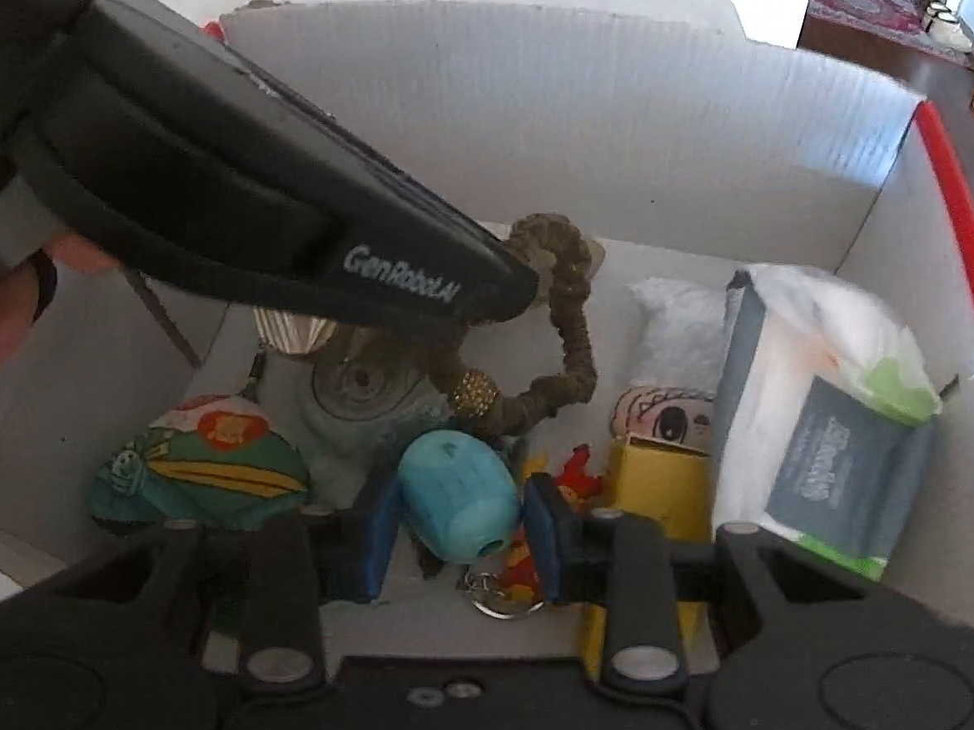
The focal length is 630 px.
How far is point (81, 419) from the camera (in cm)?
17.8
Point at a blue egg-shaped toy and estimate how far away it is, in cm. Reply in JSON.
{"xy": [461, 500], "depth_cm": 12.8}
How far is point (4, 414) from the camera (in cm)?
14.2
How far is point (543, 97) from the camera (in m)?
0.237
